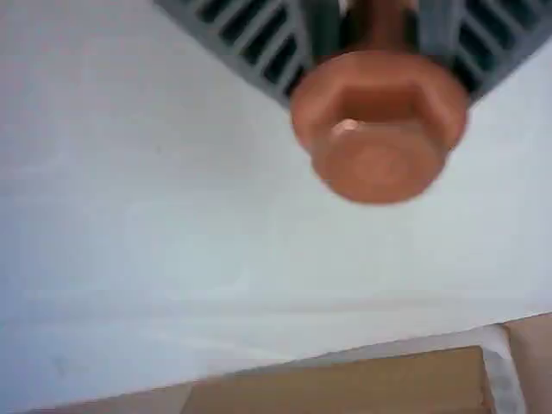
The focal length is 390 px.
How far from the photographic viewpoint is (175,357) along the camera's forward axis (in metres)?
0.311

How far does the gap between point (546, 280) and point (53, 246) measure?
1.341 ft

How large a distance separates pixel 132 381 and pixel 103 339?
42mm

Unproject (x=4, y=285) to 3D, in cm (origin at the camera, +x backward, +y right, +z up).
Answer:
(-31.9, -22.2, -6.4)

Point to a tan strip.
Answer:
(345, 392)

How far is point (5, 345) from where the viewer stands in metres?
0.309

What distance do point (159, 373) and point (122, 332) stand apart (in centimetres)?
4.5

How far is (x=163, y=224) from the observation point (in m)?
0.318

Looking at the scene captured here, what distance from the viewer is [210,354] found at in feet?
1.024

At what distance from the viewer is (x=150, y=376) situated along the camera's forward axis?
0.996 feet

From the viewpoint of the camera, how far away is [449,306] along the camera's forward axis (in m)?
0.325

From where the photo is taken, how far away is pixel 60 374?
0.987 ft

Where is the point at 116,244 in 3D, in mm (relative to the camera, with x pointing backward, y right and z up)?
(-320, -131, -31)

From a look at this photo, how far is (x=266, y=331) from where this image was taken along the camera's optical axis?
12.56 inches
